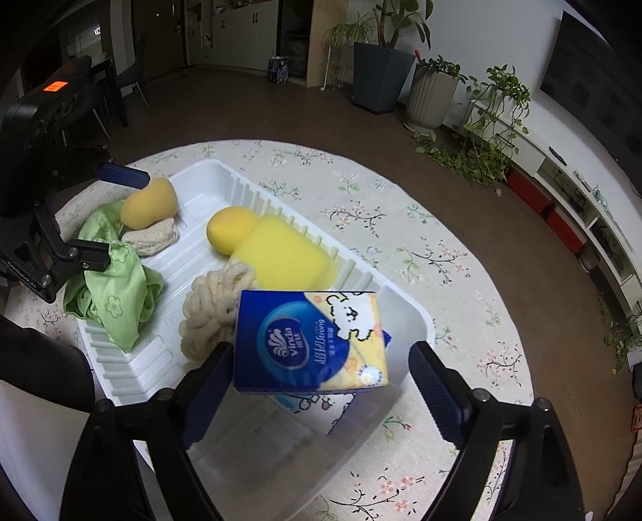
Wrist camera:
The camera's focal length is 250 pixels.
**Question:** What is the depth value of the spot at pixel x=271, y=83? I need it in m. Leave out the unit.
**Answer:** 1.737

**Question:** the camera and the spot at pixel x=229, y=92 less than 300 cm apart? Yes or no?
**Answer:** Yes

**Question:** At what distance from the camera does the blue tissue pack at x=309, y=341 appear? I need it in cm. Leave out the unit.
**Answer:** 11.1

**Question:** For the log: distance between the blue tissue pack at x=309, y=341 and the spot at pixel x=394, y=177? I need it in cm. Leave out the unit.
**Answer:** 110.1

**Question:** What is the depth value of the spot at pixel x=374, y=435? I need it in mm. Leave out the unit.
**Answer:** 134

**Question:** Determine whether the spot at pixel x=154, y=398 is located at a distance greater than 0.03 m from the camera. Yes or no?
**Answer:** Yes

